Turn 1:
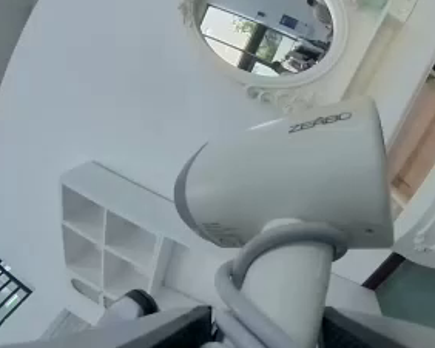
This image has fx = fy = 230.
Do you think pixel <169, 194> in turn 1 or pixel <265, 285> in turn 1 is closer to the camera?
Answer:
pixel <265, 285> in turn 1
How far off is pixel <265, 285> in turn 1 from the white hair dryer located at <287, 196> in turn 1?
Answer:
~39 mm
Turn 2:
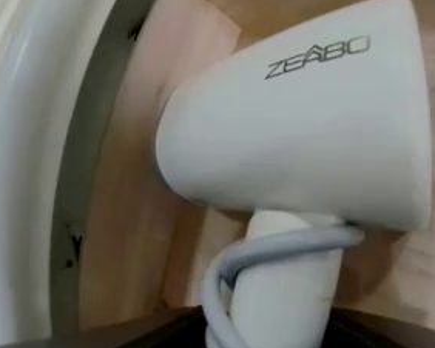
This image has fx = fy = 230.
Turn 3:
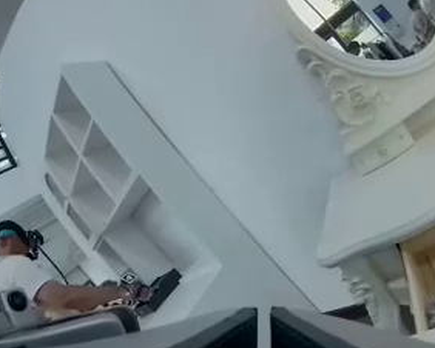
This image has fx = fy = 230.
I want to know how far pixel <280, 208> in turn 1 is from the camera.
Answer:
~98 mm
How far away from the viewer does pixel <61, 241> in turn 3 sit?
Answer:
~2371 mm
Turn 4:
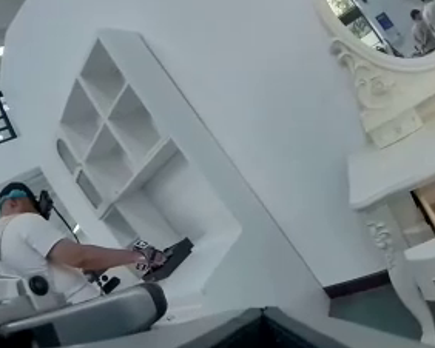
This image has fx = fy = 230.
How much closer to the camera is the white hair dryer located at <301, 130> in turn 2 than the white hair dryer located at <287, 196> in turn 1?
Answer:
36 mm
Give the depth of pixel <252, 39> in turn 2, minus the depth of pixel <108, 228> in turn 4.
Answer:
-1372 mm
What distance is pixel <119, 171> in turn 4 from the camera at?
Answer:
~1451 mm
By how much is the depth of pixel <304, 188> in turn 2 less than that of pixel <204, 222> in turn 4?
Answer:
1302 mm
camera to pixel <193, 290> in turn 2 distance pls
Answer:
~161 mm
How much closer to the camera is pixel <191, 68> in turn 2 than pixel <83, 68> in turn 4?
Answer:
936 mm
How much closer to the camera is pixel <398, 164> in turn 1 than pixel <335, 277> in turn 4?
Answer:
599 mm
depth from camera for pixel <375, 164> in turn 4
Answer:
~602 mm
